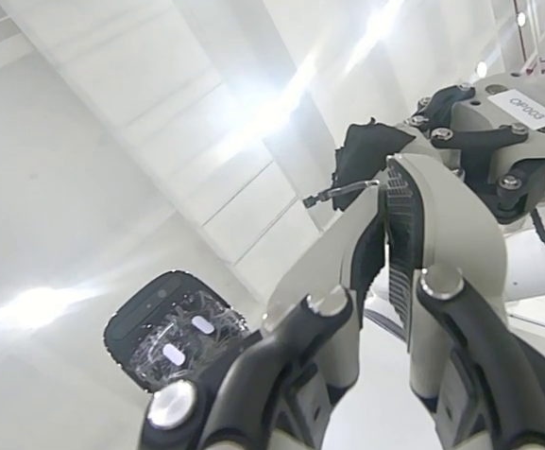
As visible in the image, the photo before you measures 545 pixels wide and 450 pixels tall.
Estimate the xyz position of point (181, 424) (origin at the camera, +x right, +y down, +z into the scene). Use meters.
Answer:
(-0.012, 0.029, 0.073)

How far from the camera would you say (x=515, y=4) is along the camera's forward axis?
18.351ft

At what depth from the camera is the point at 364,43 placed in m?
4.48

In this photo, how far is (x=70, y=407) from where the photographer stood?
395.7cm

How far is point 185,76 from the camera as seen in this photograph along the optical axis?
11.535 feet

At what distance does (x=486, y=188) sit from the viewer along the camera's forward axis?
162 mm

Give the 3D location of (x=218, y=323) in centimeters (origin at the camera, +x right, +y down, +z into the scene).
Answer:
(-6.8, 14.1, 68.4)

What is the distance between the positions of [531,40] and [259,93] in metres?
4.98

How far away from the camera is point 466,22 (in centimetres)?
520.4

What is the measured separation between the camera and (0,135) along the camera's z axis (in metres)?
3.42

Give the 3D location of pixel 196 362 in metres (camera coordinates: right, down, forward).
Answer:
(-0.091, 0.184, 0.648)

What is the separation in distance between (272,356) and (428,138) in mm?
133

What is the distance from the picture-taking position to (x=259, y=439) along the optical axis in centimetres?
6.8

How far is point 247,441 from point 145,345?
2.074ft

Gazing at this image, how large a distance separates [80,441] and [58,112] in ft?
8.44

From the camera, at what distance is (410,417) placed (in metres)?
0.39
